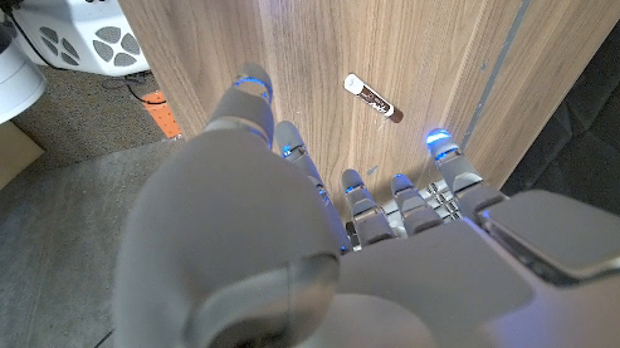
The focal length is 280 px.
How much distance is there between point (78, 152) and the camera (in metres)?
1.259

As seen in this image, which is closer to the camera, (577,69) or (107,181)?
(577,69)

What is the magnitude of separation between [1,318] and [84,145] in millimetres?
628

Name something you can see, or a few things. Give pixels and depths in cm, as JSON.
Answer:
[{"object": "grey floor", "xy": [34, 246], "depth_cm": 103.0}]

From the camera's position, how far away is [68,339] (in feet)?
2.745

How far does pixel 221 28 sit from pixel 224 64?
0.032 metres

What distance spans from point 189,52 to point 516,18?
430mm

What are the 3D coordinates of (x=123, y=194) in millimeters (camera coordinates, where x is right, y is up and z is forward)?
(-748, -74, 1167)

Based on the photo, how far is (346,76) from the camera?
13.48 inches

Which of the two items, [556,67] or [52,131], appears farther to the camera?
[52,131]

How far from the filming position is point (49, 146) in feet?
3.941

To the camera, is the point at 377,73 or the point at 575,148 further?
the point at 575,148

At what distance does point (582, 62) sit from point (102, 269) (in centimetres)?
138.3

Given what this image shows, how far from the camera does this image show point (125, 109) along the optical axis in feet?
3.959

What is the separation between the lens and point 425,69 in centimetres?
38.2

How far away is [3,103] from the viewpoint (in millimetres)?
389

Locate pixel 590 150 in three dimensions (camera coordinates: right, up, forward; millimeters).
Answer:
(605, 47, 570)

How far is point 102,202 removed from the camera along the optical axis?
3.745 ft
